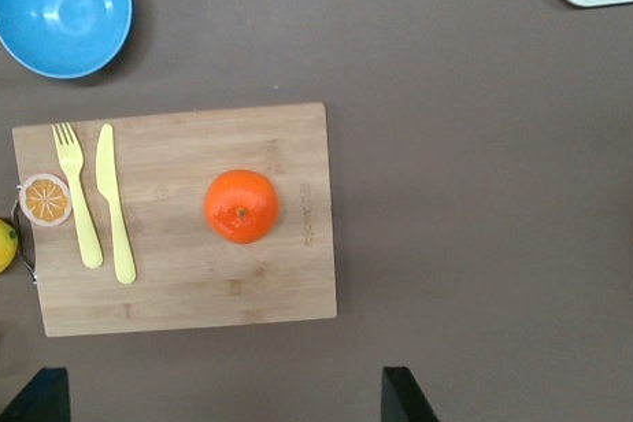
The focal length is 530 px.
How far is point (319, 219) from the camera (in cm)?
57.3
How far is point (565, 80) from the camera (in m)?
0.559
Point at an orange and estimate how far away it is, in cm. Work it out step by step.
Location: (239, 199)
Opposite edges: (204, 206), (277, 206)
Size in pixels = 277 − 204 = 73 px
Real size ≈ 7.2 cm
Distance from the camera = focal length × real size / size in pixels = 530 × 7.2 / 73 = 52.3 cm
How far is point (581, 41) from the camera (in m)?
0.553
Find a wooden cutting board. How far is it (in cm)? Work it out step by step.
Location: (199, 281)
Opposite edges: (32, 230), (330, 210)
Size in pixels = √((330 − 32)² + (230 − 210)²) = 299 px
Real size ≈ 32.4 cm
Distance from the camera = focal length × real size / size in pixels = 530 × 32.4 / 299 = 57.4 cm
